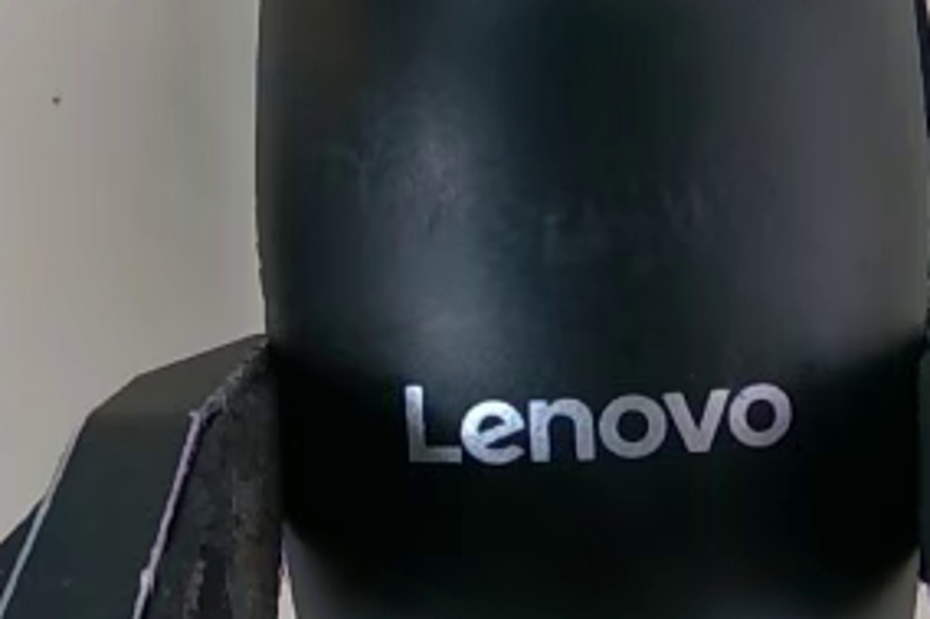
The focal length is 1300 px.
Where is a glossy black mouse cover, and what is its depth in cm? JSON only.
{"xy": [597, 116], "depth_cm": 8.8}
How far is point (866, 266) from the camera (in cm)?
9.1
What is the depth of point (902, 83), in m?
0.100
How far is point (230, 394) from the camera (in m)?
0.085
